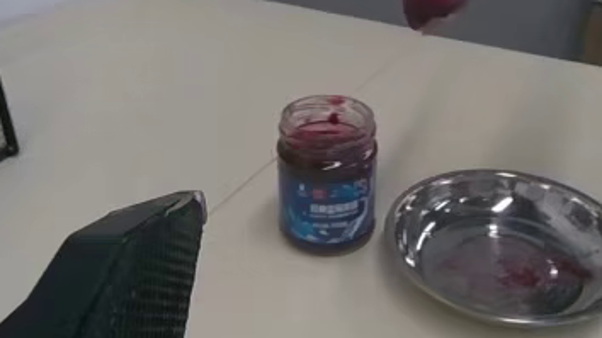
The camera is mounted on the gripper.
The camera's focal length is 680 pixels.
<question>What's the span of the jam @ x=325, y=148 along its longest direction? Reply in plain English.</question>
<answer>Roughly 8.6 cm at its longest.</answer>
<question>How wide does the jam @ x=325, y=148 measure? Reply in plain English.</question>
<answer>Looks like 5.1 cm.</answer>
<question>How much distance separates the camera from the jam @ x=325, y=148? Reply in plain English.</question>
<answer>The depth is 34.9 cm.</answer>
